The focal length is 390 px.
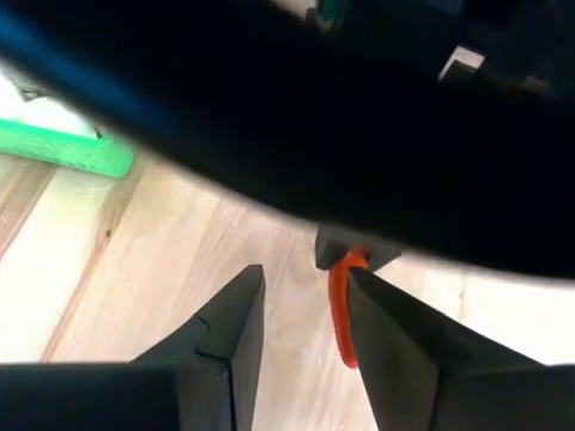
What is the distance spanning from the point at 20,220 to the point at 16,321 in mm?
49

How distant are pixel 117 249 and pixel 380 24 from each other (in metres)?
0.16

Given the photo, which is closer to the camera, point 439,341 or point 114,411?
point 114,411

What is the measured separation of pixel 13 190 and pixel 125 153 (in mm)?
62

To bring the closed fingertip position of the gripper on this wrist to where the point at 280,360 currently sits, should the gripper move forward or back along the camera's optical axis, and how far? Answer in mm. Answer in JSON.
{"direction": "forward", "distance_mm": 69}

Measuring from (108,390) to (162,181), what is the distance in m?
0.18

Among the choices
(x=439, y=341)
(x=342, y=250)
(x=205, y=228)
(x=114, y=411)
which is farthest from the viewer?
(x=205, y=228)

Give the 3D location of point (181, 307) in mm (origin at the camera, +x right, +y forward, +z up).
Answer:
(-50, 181, -43)

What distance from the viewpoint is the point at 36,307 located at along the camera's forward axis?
0.17m

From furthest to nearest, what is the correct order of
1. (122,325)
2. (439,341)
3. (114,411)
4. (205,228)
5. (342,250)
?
(205,228)
(122,325)
(342,250)
(439,341)
(114,411)

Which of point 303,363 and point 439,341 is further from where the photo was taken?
point 303,363

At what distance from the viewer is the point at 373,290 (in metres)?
0.09

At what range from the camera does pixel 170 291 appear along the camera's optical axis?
183 millimetres

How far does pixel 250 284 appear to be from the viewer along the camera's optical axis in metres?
0.09

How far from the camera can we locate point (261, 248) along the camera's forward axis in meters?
0.20

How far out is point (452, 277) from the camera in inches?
7.95

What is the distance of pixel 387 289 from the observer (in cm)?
9.2

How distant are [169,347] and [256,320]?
1.06 inches

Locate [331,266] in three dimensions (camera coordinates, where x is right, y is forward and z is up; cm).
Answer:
(1.3, 12.0, -1.6)

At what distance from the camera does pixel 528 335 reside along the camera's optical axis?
0.20 metres

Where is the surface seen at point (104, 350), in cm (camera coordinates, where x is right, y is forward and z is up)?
(-8.3, 17.1, -6.1)

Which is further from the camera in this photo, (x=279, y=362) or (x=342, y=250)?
(x=279, y=362)

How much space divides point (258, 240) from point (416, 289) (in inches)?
3.28

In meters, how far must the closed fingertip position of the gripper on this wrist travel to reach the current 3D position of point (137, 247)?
0.11

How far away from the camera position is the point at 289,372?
0.18 meters

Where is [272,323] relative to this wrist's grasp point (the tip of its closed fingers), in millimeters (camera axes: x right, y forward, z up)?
(-13, 74, -32)

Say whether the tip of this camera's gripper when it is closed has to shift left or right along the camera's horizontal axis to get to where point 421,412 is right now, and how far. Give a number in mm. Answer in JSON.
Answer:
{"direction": "right", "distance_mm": 17}
